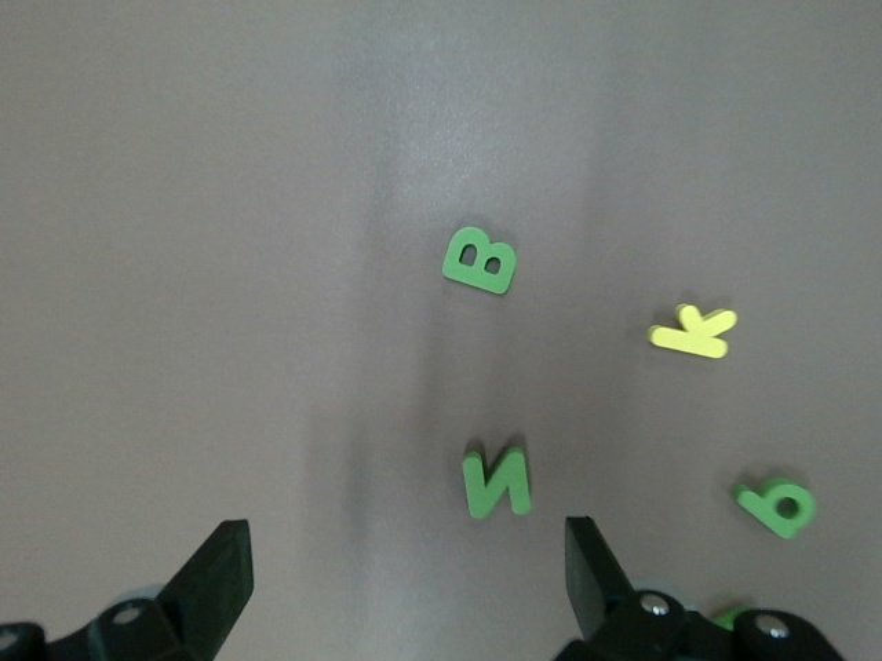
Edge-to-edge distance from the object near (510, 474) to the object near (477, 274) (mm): 73
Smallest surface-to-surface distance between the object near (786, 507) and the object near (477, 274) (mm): 142
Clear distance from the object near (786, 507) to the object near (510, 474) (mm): 95
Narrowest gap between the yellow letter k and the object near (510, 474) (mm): 77
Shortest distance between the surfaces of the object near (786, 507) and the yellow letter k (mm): 64
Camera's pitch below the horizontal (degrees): 80
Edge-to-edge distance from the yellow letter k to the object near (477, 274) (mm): 66
